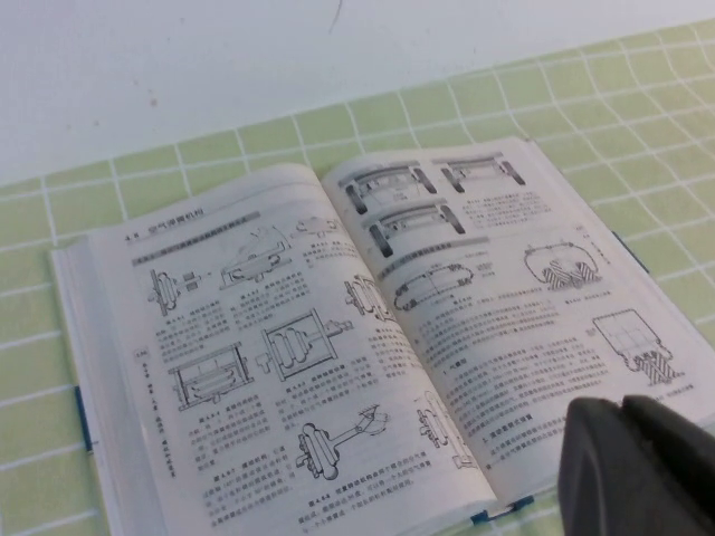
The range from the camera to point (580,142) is 24.2 in.
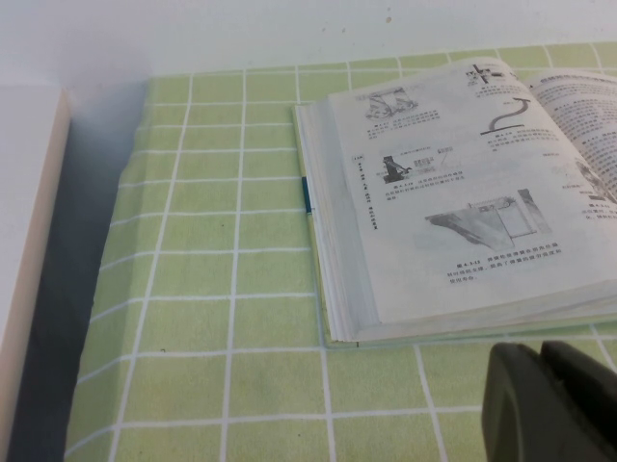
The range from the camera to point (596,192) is 14.2 in.
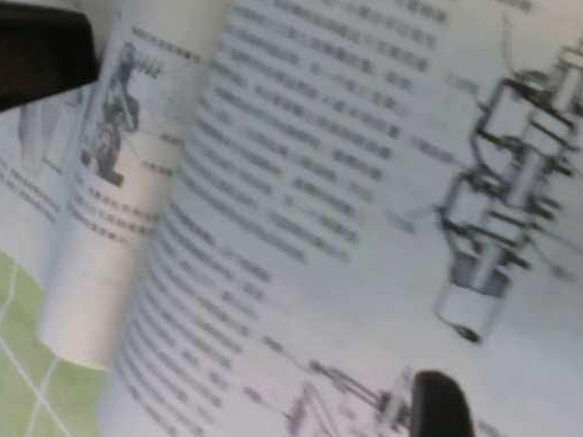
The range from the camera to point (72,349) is 9.1 in.
